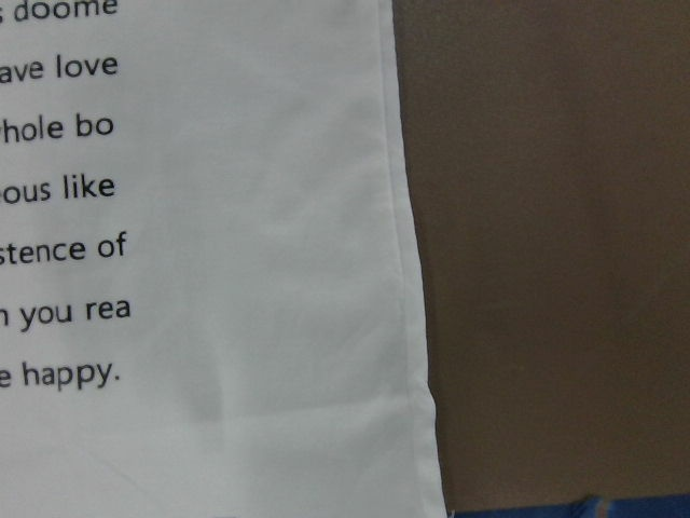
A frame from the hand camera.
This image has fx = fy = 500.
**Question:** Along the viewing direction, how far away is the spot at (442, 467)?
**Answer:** approx. 7.2 in

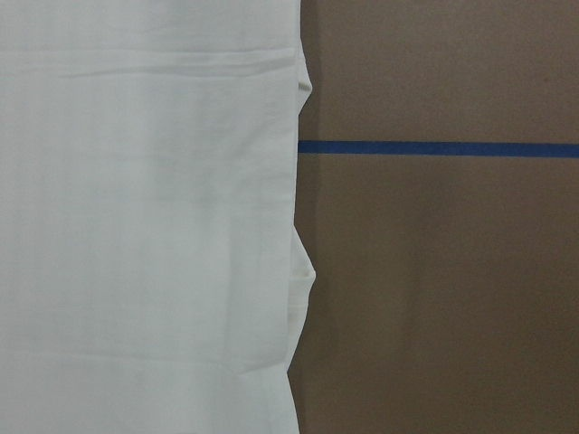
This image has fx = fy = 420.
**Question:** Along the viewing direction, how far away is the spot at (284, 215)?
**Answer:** approx. 12.6 in

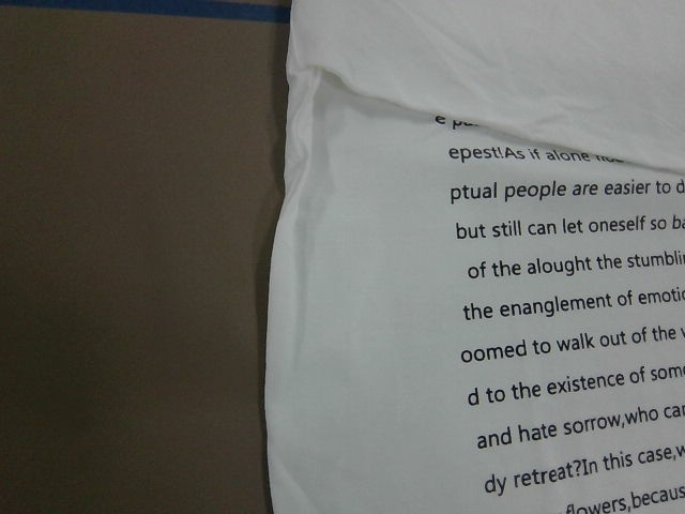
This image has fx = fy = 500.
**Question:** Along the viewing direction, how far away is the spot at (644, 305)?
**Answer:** approx. 11.8 in

